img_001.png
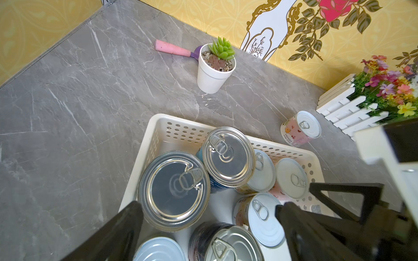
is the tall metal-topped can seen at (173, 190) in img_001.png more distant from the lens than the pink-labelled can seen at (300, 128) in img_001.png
No.
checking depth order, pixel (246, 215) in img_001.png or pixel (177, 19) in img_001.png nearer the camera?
Pixel (246, 215) in img_001.png.
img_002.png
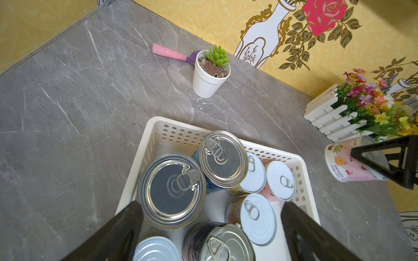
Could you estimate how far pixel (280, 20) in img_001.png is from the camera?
Roughly 47.5 centimeters.
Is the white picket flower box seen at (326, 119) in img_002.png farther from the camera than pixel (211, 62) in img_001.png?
Yes.
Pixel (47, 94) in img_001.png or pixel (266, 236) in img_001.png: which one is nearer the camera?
Pixel (266, 236) in img_001.png.
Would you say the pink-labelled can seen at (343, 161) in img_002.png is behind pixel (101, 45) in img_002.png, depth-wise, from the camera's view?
No.
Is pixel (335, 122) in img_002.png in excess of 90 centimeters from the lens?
No.
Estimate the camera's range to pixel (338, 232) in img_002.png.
Roughly 38.5 centimeters.
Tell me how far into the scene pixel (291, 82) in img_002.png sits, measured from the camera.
Roughly 64.1 centimeters.
